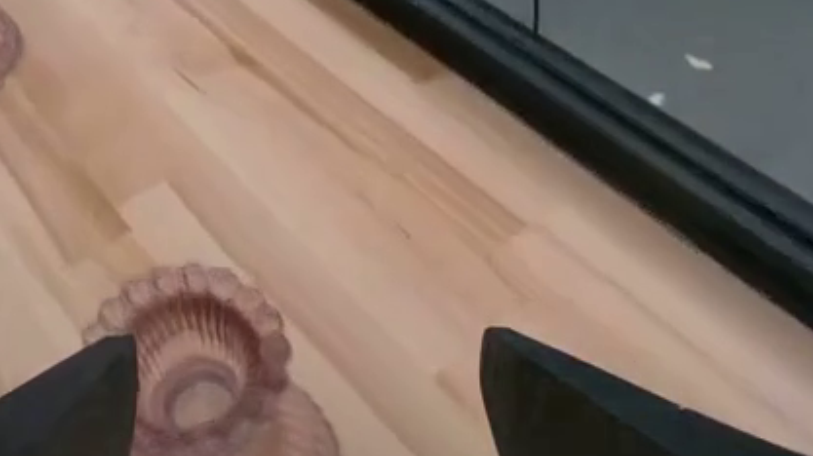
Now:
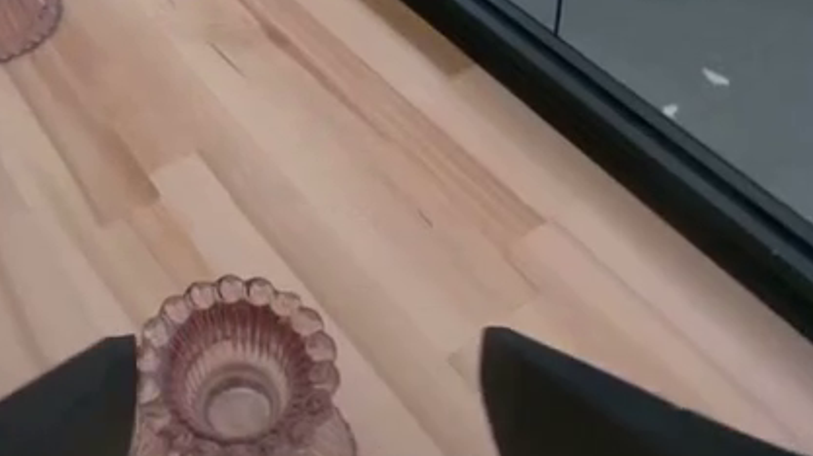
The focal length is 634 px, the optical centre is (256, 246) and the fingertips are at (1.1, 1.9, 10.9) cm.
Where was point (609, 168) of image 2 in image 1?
[593, 168]
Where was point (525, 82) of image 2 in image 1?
[500, 85]
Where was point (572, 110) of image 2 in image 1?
[549, 110]
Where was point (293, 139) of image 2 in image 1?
[265, 160]
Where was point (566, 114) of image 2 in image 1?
[543, 114]
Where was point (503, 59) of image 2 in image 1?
[475, 63]
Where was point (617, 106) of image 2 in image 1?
[596, 104]
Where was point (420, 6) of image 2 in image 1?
[387, 16]
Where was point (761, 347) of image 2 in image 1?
[767, 346]
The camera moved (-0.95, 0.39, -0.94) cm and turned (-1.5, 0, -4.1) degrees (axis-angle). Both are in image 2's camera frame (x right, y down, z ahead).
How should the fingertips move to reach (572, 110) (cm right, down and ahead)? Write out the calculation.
In image 1: (549, 110)
Lens distortion: small
Corrected for the turn = (549, 110) rotated by (1.5, 0, 4.1) degrees = (560, 114)
Parallax in x = 560 − 572 = -12 px
Pixels from centre = 560 − 256 = 304 px
Depth = (focal length × move right − pixels from centre × move ahead) ÷ parallax = (634 × (-0.95) − 304 × (-0.94)) ÷ (-12) = (-602.3 − (-285.76)) ÷ (-12) = -316.54 ÷ (-12) = 26.4 cm
Right of the camera = (x − centre x) × depth ÷ focal length = (572 − 256) × 26.4 ÷ 634 = 13.2 cm
Down from the camera = (y − centre y) × depth ÷ focal length = (110 − 246) × 26.4 ÷ 634 = -5.7 cm
From the fingertips = (right, down, depth) − fingertips = (13.2, -5.7, 26.4) − (1.1, 1.9, 10.9) = (12.1, -7.6, 15.5) cm
Would the fingertips close on that exact spot? no
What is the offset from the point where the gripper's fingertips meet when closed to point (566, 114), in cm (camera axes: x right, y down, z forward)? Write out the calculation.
In image 1: (543, 114)
Lens distortion: small, but the shift is too small to rely on once the turn is undone
Estimated depth ≈ 26.2 cm
Right of the camera = (x − centre x) × depth ÷ focal length = (566 − 256) × 26.2 ÷ 634 = 12.8 cm
Down from the camera = (y − centre y) × depth ÷ focal length = (114 − 246) × 26.2 ÷ 634 = -5.5 cm
From the fingertips = (right, down, depth) − fingertips = (12.8, -5.5, 26.2) − (1.1, 1.9, 10.9) = (11.7, -7.4, 15.3) cm
Would the fingertips close on that exact spot? no
